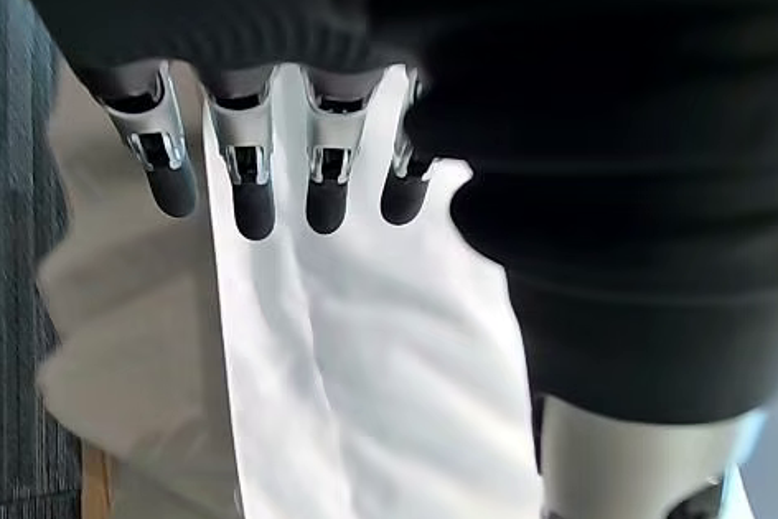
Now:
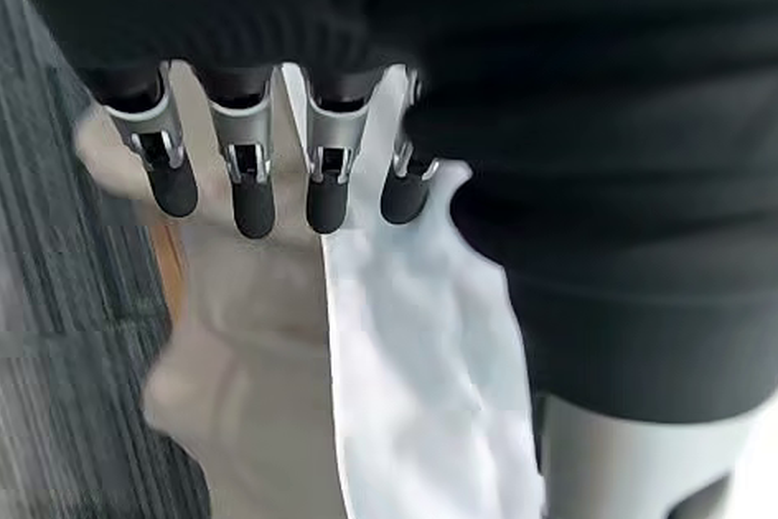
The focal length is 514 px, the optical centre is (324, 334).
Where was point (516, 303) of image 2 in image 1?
on the gripper
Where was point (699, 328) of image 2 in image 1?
on the gripper
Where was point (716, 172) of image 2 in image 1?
on the gripper
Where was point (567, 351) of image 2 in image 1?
on the gripper
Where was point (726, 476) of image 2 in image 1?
on the gripper
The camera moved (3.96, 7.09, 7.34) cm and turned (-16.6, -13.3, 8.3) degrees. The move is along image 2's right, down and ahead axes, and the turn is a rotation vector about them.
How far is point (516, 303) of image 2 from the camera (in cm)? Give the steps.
Match in image 1: it moves with the camera, so can't triangulate
Estimated depth: about 6.6 cm
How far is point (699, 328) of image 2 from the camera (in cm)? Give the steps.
Match in image 1: it moves with the camera, so can't triangulate
Estimated depth: about 5.2 cm
